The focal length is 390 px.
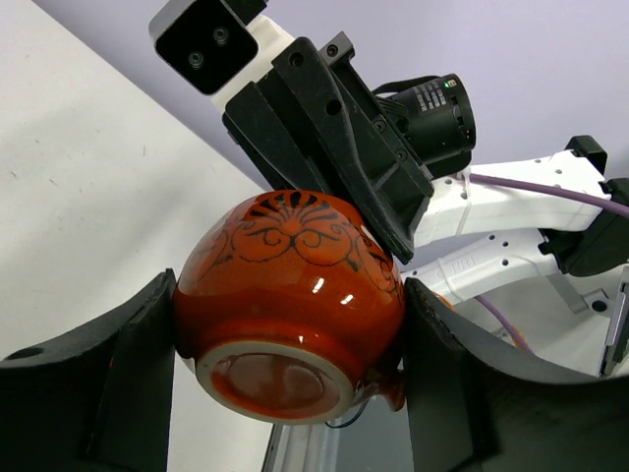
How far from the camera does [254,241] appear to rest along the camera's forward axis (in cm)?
11.2

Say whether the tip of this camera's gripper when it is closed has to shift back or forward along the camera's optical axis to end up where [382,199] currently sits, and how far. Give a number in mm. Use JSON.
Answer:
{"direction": "forward", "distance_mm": 28}

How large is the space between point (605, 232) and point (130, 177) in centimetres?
55.9

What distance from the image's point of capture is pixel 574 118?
2.020ft

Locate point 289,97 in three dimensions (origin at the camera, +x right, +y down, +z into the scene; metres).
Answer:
(-0.011, -0.065, 0.179)

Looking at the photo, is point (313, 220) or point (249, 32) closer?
point (313, 220)

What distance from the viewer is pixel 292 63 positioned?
0.18 m

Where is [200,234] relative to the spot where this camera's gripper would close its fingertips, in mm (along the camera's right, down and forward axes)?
(-156, -23, 405)

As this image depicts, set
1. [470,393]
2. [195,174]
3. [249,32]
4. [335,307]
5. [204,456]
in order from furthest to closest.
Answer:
[195,174]
[204,456]
[249,32]
[335,307]
[470,393]

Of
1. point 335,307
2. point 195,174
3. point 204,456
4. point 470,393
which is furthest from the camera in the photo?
point 195,174

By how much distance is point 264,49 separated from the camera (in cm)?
20.1

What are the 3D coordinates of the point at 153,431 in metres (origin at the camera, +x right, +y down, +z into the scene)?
(-0.043, 0.052, 0.102)

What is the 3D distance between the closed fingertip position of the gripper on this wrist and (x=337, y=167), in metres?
0.05

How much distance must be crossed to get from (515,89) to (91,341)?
68.6cm

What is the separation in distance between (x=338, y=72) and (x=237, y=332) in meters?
0.15

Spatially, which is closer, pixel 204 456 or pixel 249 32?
pixel 249 32

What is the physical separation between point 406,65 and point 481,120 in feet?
0.52

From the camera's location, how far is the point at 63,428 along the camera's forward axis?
0.07 meters

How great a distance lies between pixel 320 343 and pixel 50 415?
2.34 inches

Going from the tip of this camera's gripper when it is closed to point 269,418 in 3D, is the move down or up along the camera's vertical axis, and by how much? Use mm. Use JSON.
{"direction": "down", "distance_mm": 40}

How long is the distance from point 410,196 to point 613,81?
60.3 centimetres

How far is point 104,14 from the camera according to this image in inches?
24.74

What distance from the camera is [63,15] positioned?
0.64 metres

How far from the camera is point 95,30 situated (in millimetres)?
645

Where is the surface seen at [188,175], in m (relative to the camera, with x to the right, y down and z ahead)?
(-0.197, -0.099, 0.606)

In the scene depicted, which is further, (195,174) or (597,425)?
(195,174)

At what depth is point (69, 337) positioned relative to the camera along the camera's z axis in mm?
87
